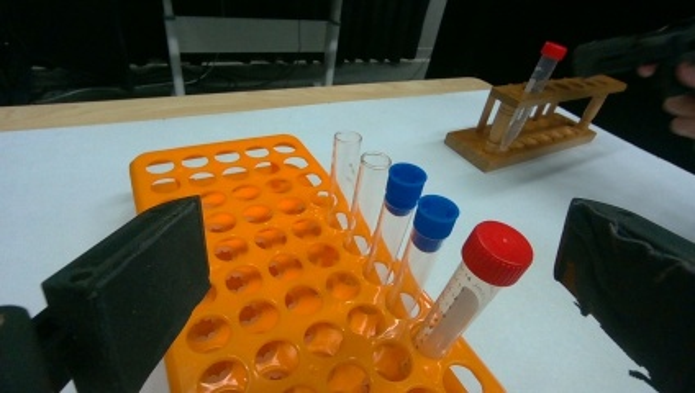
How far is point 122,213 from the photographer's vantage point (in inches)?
10.36

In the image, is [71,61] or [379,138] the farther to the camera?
[71,61]

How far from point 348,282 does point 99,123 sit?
0.350 m

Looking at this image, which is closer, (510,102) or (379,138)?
(510,102)

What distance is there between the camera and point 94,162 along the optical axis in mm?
303

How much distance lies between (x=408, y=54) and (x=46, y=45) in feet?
7.103

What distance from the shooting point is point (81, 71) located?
4.940 feet

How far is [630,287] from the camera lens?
0.066 metres

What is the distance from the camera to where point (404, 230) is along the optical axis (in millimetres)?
169

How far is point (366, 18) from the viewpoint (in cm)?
231.6

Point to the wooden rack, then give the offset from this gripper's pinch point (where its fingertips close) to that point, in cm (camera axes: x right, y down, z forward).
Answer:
(538, 123), offset (25.7, -10.9, 38.0)

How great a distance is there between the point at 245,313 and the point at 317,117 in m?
0.309

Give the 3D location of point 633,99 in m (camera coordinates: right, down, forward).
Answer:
(0.746, -0.254, 0.915)

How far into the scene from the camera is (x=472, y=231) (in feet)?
0.390

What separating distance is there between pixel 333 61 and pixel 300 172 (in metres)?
1.724

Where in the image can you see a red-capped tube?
(476,284)

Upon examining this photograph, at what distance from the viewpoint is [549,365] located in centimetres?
22.0

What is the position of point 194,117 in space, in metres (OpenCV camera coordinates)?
(-0.167, -0.087, 0.388)

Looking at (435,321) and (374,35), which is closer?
(435,321)
